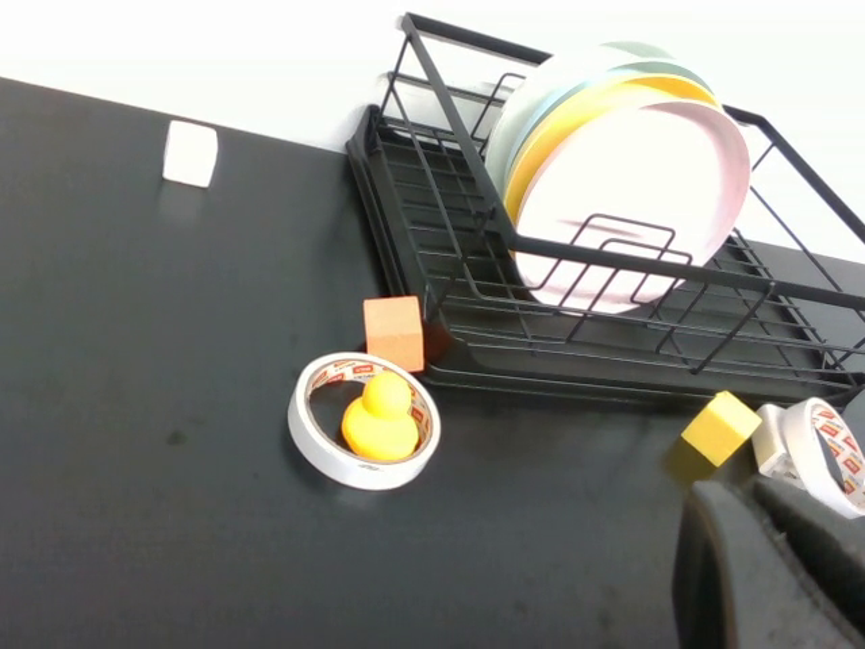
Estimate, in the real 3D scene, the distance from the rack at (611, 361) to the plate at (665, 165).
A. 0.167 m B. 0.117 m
A
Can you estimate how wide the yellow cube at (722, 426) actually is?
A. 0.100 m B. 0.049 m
B
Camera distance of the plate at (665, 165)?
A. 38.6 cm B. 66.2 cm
B
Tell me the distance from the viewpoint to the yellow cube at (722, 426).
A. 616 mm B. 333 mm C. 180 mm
A
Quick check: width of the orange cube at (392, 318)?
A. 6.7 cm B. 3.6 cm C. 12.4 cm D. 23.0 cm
B
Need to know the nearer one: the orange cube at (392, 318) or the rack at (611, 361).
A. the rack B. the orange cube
B
